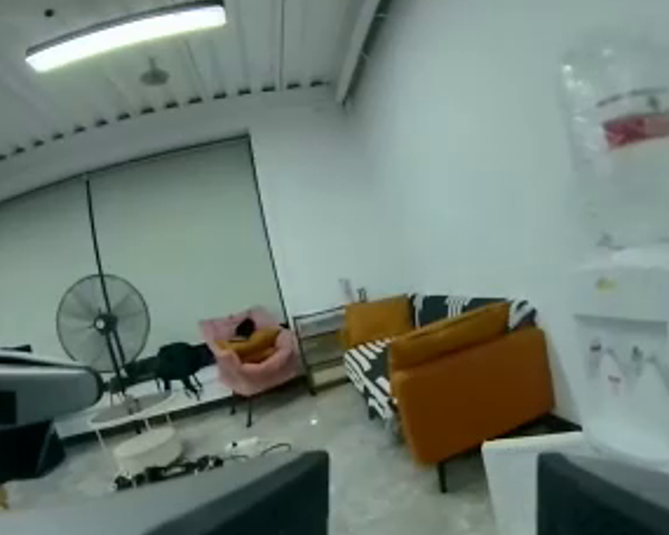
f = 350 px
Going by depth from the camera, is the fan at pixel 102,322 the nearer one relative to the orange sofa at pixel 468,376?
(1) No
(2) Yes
1
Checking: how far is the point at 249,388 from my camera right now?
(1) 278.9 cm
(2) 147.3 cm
1
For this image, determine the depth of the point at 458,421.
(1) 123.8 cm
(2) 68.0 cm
1
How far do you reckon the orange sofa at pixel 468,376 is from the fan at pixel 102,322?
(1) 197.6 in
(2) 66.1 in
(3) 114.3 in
3
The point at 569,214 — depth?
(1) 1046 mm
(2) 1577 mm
1
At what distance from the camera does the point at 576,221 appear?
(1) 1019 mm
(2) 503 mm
1
